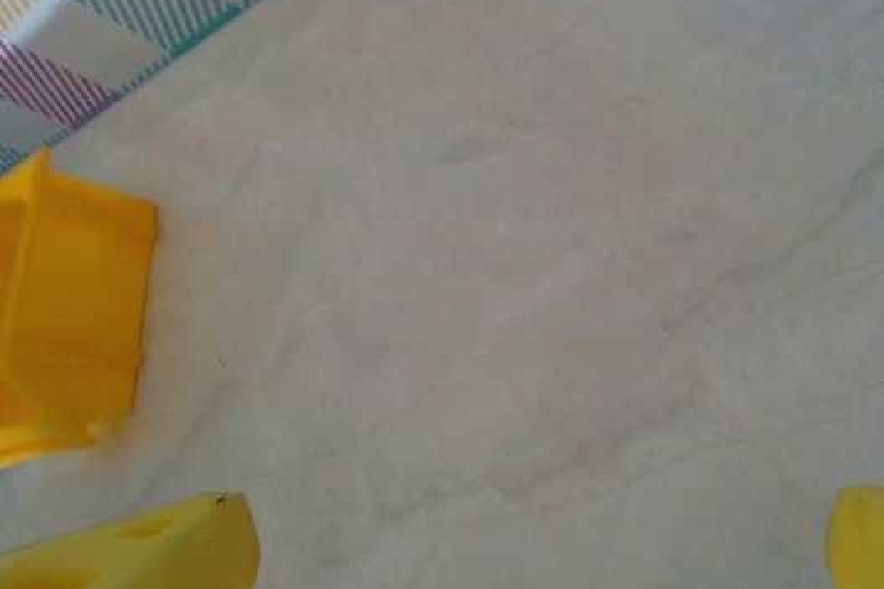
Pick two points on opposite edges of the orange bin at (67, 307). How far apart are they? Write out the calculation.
Physical size ≈ 16.7 cm
Edge pixels: (79, 178), (79, 447)
Size in the image = 447 - 178 = 269 px
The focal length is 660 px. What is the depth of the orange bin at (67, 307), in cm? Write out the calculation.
Depth = focal length × physical size / size in the image = 660 × 16.7 / 269 = 41.0 cm
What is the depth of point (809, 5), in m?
0.233
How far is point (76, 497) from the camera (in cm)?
43.4
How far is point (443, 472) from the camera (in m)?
0.272
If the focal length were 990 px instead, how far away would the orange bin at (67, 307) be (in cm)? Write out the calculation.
Depth = focal length × physical size / size in the image = 990 × 16.7 / 269 = 61.5 cm
